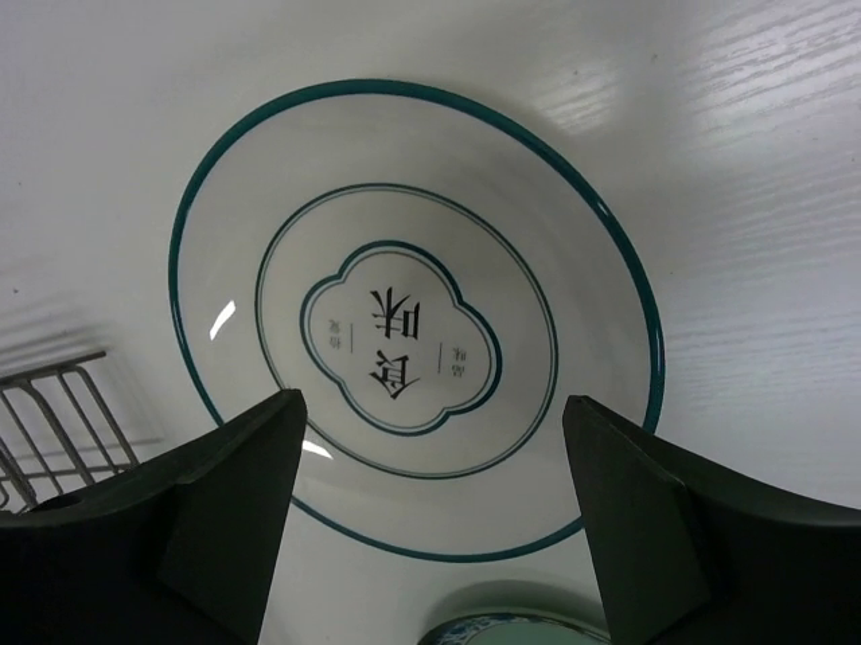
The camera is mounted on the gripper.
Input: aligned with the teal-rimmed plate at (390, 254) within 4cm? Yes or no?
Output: yes
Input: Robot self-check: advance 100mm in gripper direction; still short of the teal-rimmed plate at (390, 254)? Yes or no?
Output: no
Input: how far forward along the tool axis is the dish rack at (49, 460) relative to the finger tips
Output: 8.4cm
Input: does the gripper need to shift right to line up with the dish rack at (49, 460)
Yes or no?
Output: no
